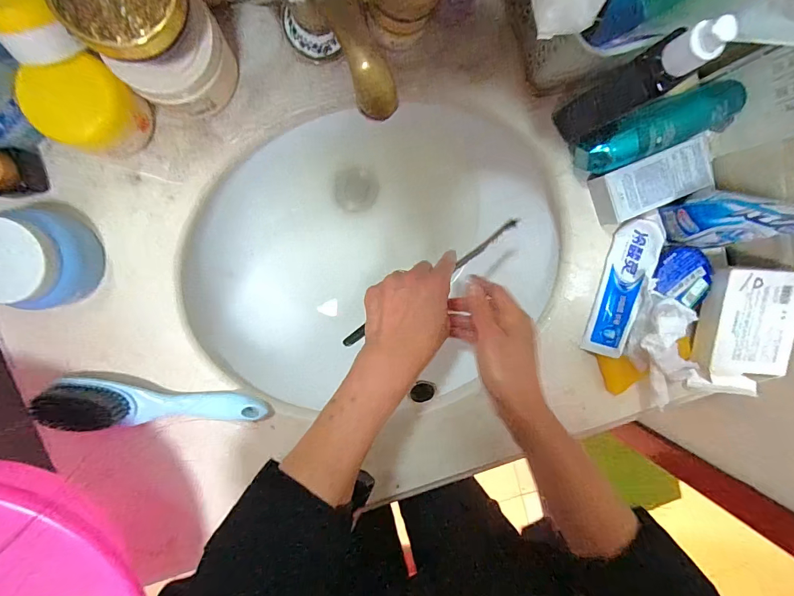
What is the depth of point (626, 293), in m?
0.40
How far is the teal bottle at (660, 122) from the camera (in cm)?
38.1
